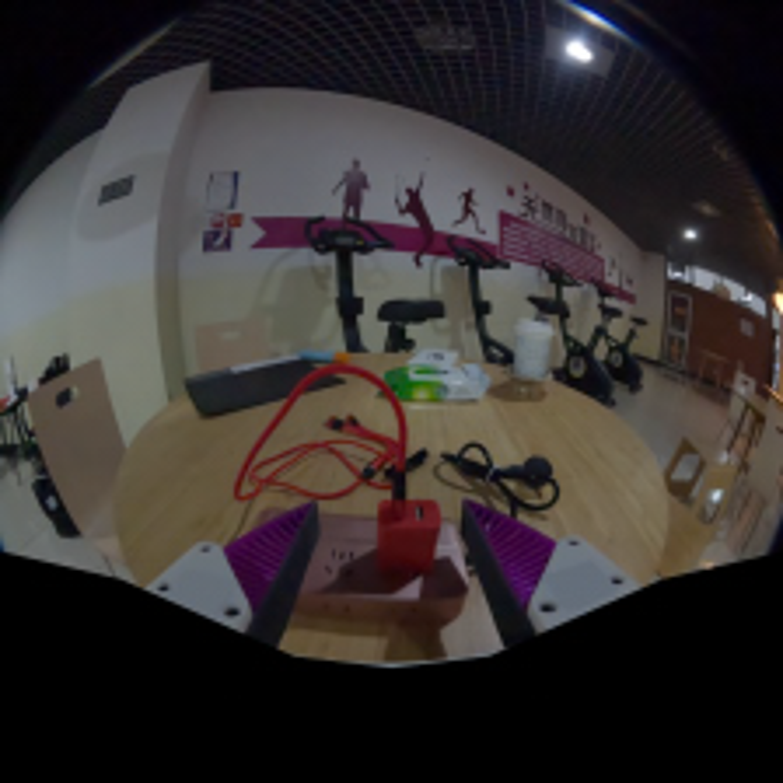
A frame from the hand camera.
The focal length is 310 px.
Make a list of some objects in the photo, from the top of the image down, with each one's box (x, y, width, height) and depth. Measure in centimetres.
1. exercise bike: [304, 217, 140, 136]; 120.7 cm
2. exercise bike: [447, 238, 67, 126]; 212.3 cm
3. exercise bike: [528, 262, 87, 143]; 290.3 cm
4. exercise bike: [591, 280, 56, 112]; 347.9 cm
5. white plastic bottle: [514, 318, 38, 63]; 57.2 cm
6. red cable: [339, 416, 59, 31]; 44.9 cm
7. black power cord: [440, 440, 119, 77]; 29.1 cm
8. red charger: [378, 500, 62, 73]; 16.5 cm

